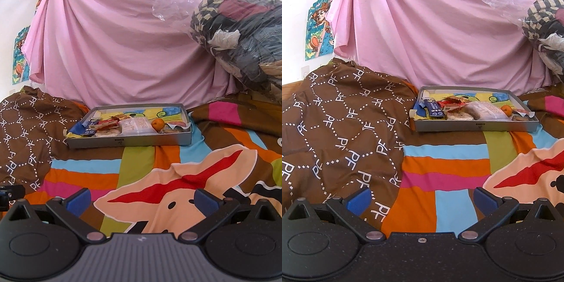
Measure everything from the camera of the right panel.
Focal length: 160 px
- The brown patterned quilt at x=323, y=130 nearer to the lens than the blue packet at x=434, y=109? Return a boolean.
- True
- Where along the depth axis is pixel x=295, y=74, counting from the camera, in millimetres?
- 650 millimetres.
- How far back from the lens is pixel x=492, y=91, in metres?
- 0.576 metres.
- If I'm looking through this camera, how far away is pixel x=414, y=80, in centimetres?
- 58.2 centimetres.
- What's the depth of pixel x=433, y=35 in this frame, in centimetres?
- 53.9 centimetres.
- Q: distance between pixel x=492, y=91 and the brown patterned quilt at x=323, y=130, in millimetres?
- 583 millimetres.
